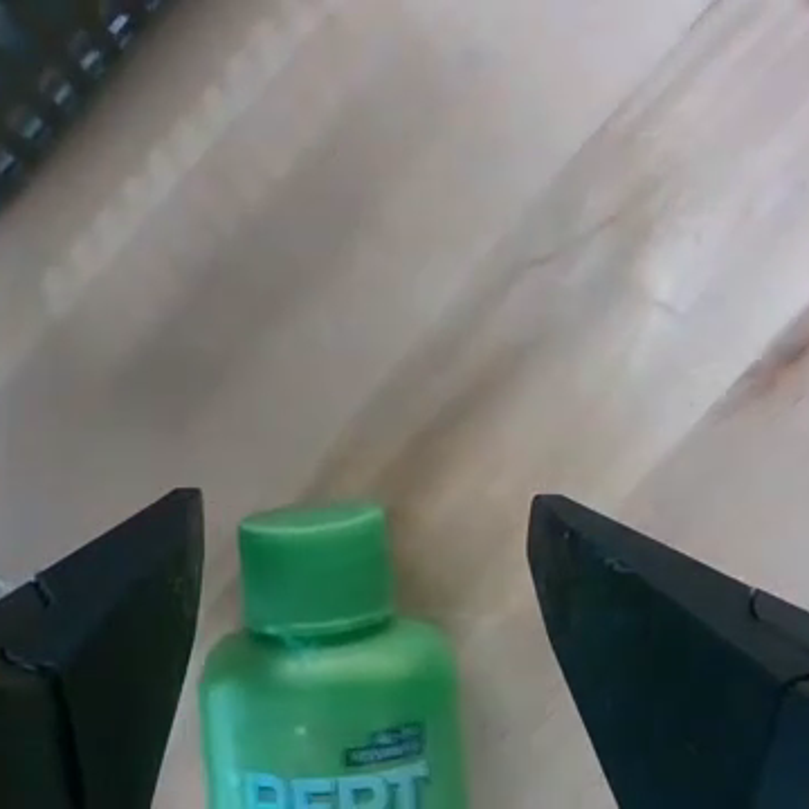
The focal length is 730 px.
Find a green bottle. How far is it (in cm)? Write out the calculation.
Pixel: (326, 686)
Edge pixels: (210, 656), (452, 656)
Size in the image = 452 - 210 = 242 px
Actual size: about 3.4 cm
Distance from the camera = focal length * actual size / size in the image = 730 * 3.4 / 242 = 10.3 cm
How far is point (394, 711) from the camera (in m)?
0.09
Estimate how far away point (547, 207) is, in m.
0.12
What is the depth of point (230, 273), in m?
0.12
